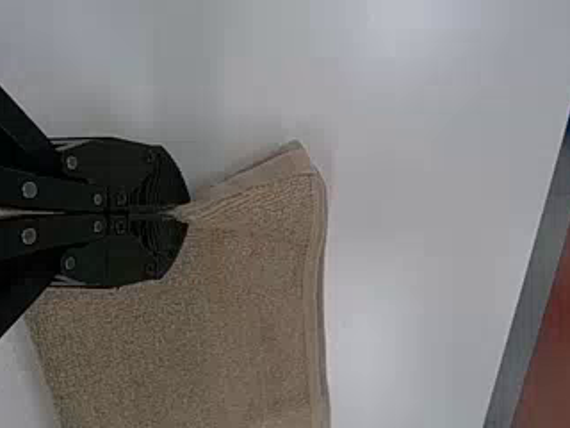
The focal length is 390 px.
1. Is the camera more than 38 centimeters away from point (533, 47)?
no
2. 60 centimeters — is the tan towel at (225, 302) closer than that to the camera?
yes
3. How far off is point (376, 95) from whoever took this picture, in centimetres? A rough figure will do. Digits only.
25
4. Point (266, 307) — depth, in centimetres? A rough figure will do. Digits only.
24
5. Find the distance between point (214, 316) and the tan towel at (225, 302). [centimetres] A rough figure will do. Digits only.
1
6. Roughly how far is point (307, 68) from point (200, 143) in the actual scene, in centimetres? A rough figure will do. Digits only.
8
